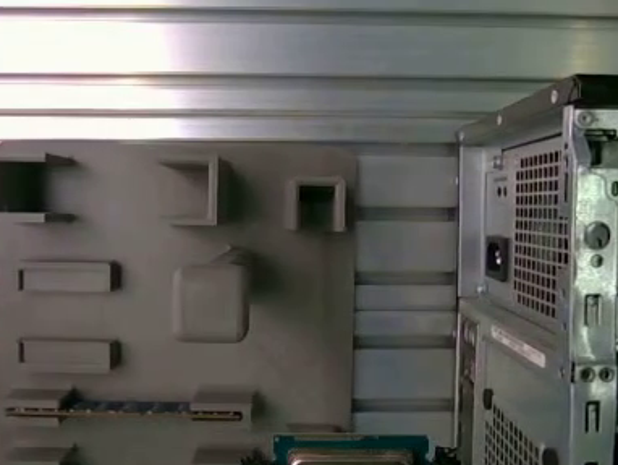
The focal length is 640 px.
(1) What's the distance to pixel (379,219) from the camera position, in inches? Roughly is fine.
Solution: Roughly 16 inches.
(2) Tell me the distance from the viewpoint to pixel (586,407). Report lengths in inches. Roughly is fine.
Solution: About 9 inches from the camera.
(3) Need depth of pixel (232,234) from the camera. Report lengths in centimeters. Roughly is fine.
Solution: Estimated at 39 centimeters.
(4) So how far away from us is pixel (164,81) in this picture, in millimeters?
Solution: 391 millimeters.
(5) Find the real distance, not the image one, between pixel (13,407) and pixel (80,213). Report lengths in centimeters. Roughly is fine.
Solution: The distance is about 12 centimeters.
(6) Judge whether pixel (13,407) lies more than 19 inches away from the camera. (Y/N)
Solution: N
